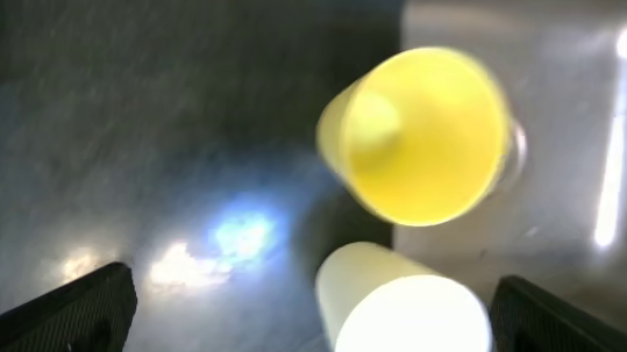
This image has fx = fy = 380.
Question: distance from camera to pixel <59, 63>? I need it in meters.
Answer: 0.197 m

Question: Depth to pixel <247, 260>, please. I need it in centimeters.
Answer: 23.6 cm

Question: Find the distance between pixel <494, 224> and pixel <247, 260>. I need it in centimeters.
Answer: 18.6 cm

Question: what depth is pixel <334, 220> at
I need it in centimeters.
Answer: 25.2 cm

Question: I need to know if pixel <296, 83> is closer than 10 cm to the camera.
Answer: No

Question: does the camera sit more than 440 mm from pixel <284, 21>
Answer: No

